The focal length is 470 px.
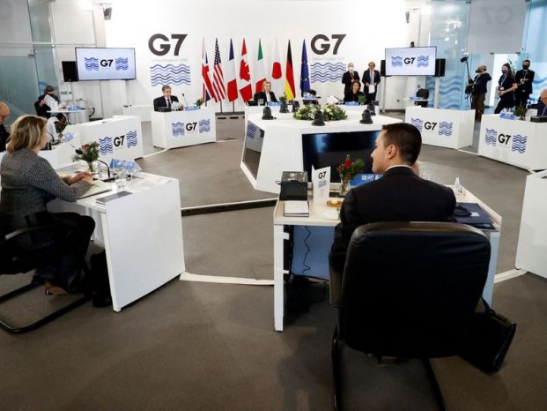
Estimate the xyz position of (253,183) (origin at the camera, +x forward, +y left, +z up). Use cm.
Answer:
(624, 27, 29)

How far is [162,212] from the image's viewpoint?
3342 mm

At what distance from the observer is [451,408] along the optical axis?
2.28 metres

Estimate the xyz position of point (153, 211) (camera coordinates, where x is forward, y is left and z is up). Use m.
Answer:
(3.26, 0.85, -0.04)

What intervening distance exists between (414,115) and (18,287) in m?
7.97

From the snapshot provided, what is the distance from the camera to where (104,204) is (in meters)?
2.93

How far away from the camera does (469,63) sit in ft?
45.3

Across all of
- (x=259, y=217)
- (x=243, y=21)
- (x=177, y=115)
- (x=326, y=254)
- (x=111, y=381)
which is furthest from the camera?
(x=243, y=21)

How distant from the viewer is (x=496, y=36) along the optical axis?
43.3 feet

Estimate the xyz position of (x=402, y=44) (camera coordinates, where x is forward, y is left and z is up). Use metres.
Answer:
(14.53, -3.92, 4.92)

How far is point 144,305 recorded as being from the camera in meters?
3.22

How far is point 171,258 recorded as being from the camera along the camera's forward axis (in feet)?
11.5

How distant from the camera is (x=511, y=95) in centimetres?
1100

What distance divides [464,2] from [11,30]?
11.8m

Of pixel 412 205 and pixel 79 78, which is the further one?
pixel 79 78

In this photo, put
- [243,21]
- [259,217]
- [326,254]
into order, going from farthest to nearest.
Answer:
[243,21], [259,217], [326,254]

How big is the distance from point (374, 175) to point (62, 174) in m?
2.35

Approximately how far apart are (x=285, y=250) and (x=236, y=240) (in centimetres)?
160

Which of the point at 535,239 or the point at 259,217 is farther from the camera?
the point at 259,217

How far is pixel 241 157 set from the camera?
26.0 ft

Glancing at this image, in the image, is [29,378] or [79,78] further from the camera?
[79,78]

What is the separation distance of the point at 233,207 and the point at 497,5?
11.5 m

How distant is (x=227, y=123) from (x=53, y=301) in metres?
9.78
